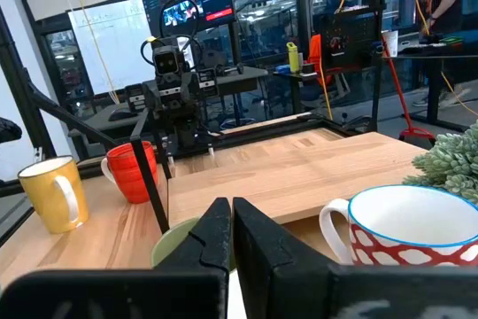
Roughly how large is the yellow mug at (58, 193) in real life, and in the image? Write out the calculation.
Actual size ≈ 13.4 cm
Edges: (42, 161), (75, 227)
Apparent size = √((75 − 42)² + (227 − 161)²) = 74 px
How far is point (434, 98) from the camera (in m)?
3.082
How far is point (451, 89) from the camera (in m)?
3.477
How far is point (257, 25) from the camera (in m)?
3.334
